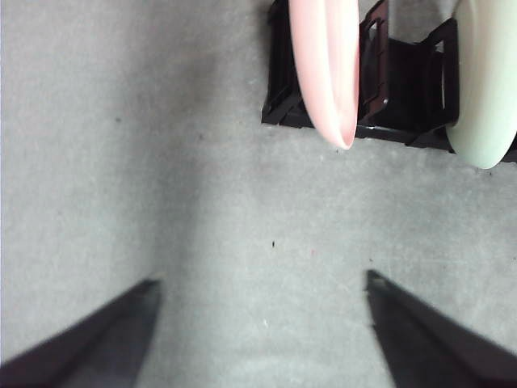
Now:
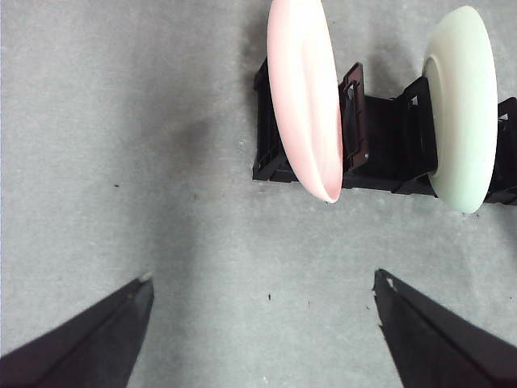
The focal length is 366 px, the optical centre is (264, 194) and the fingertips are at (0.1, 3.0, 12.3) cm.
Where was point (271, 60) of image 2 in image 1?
out of view
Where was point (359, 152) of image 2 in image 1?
[378, 97]
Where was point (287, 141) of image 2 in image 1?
[303, 80]
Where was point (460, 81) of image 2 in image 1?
[496, 21]
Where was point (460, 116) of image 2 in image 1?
[490, 61]
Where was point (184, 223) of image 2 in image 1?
[188, 164]
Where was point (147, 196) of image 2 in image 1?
[150, 134]
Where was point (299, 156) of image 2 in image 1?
[315, 97]
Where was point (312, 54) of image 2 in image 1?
out of view
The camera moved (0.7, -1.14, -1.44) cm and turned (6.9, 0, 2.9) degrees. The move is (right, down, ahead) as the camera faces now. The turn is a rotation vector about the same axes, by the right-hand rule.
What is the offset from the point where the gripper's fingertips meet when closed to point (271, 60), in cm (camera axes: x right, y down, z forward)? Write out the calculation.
Match in image 1: out of view, so can't triangulate
Depth ~ 25.8 cm
Right of the camera = (x - centre x) * depth / focal length = (271 - 264) * 25.8 / 366 = 0.5 cm
Down from the camera = (y - centre y) * depth / focal length = (60 - 194) * 25.8 / 366 = -9.4 cm
From the fingertips = (right, down, depth) - fingertips = (0.5, -9.4, 25.8) - (0.1, 3.0, 12.3) = (0.4, -12.4, 13.5) cm
Between the fingers? no
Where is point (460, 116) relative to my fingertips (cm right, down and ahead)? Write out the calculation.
Match in image 1: (490, 61)
Lens distortion: small
Corrected for the turn = (490, 61) rotated by (-6.9, 0, -2.9) degrees = (476, 98)
Disparity in y = 98 - 116 = -18 px
Pixels from centre = 98 - 194 = -96 px
Depth = (focal length * move down - pixels from centre * move ahead) / disparity = (366 * (-1.14) - (-96) * (-1.44)) / (-18) = (-417.24 - 138.24) / (-18) = -555.48 / (-18) = 30.9 cm
Right of the camera ~ 16.4 cm
Down from the camera ~ -6.5 cm
From the fingertips = (right, down, depth) - fingertips = (16.4, -6.5, 30.9) - (0.1, 3.0, 12.3) = (16.3, -9.5, 18.6) cm
Between the fingers? no
